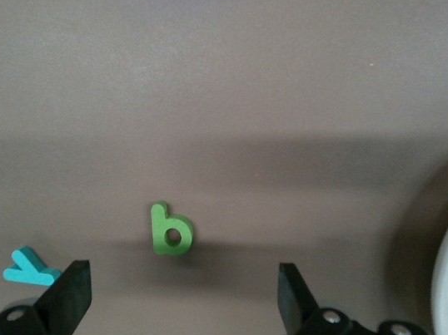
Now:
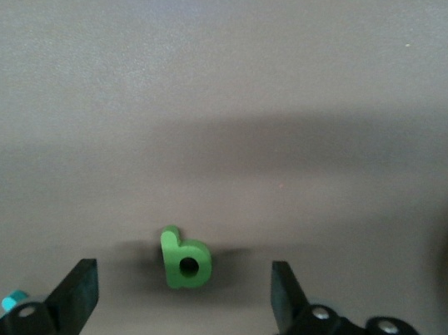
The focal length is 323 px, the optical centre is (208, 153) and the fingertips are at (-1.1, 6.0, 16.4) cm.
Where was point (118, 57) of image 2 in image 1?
[129, 54]
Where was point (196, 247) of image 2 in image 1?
[181, 220]
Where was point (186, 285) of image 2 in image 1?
[170, 253]
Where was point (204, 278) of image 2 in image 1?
[185, 248]
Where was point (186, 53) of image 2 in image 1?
[186, 56]
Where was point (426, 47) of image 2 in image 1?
[387, 68]
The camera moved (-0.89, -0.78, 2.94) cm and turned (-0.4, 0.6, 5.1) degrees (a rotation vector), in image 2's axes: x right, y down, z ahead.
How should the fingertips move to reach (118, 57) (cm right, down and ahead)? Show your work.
Same point in image 1: (129, 54)
Lens distortion: small
Without the rotation = (129, 54) rotated by (0.4, -0.6, -5.1) degrees = (117, 59)
Disparity in y = 59 - 57 = 2 px, too small to triangulate
Depth ≈ 15.9 cm
Right of the camera = (x - centre x) · depth / focal length = (118 - 208) · 15.9 / 323 = -4.4 cm
Down from the camera = (y - centre y) · depth / focal length = (57 - 153) · 15.9 / 323 = -4.7 cm
From the fingertips = (right, down, depth) - fingertips = (-4.4, -4.7, 15.9) - (-1.1, 6.0, 16.4) = (-3.3, -10.7, -0.5) cm
Would the fingertips close on that exact spot? no
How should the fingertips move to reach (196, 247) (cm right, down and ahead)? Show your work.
Same point in image 1: (181, 220)
Lens distortion: small
Without the rotation = (181, 220) rotated by (0.4, -0.6, -5.1) degrees = (184, 220)
Disparity in y = 220 - 247 = -27 px
Pixels from centre = 220 - 153 = 67 px
Depth = (focal length · move down - pixels from centre · move ahead) / disparity = (323 · (-0.78) - 67 · 2.94) / (-27) = (-251.94 - 196.98) / (-27) = -448.92 / (-27) = 16.6 cm
Right of the camera = (x - centre x) · depth / focal length = (196 - 208) · 16.6 / 323 = -0.6 cm
Down from the camera = (y - centre y) · depth / focal length = (247 - 153) · 16.6 / 323 = 4.8 cm
From the fingertips = (right, down, depth) - fingertips = (-0.6, 4.8, 16.6) - (-1.1, 6.0, 16.4) = (0.5, -1.2, 0.2) cm
Would the fingertips close on that exact spot? maybe
